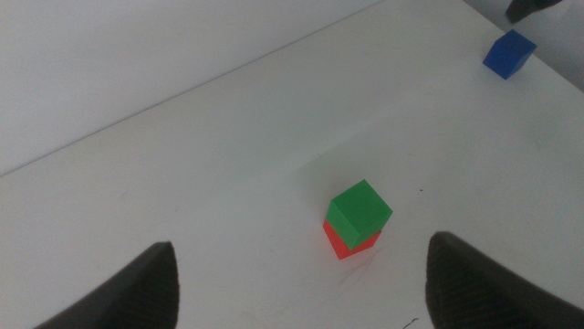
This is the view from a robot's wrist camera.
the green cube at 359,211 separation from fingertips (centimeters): 34.9
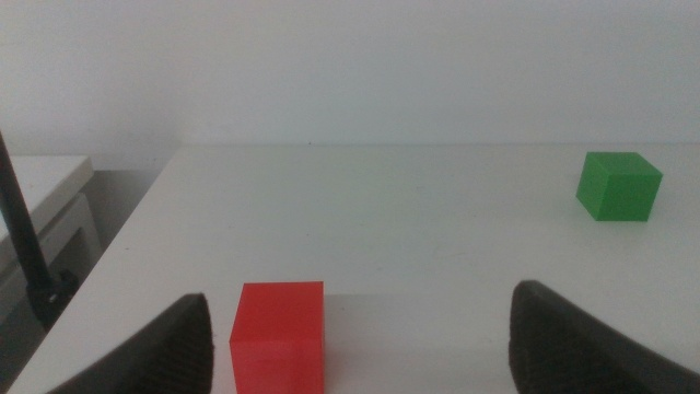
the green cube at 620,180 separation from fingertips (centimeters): 41.5
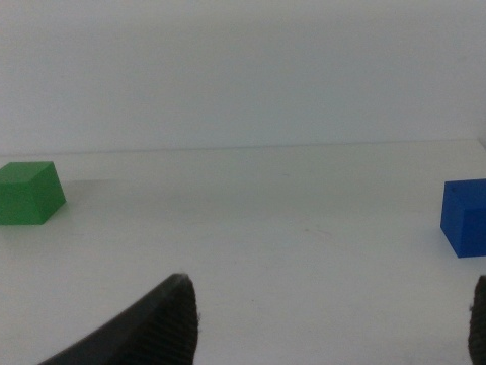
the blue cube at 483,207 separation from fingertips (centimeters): 29.3
